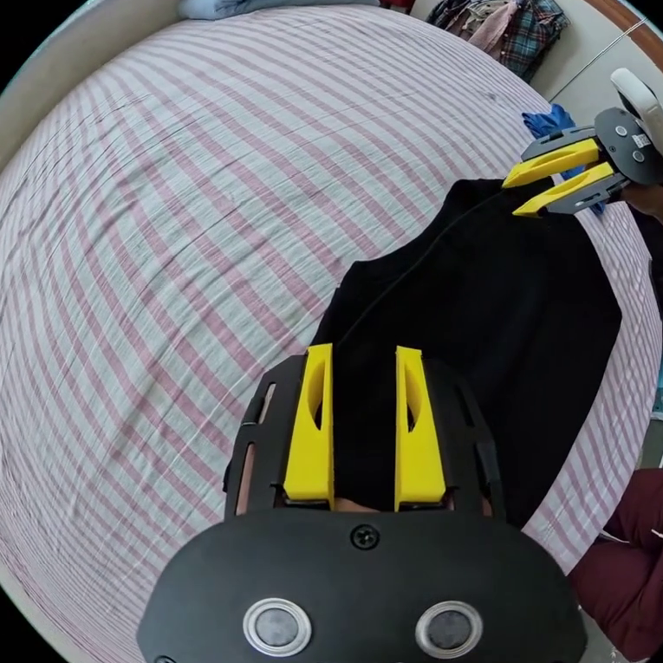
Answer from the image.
Input: Depth-wise, the point at [436, 249] or the point at [175, 336]: which comes first?
Output: point at [175, 336]
Input: need distance the point at [242, 155] to the point at [314, 139]
Give it in centimetres.
Output: 7.5
Input: Looking at this photo, what's the depth of the point at [324, 325]? Give it in centimetres.
Output: 18.6
Input: Find the distance between the point at [314, 139] and the camera. Give it in centimetres.
Output: 21.1
Input: Depth to the point at [449, 289], please. Give it in centimetres.
Output: 20.2
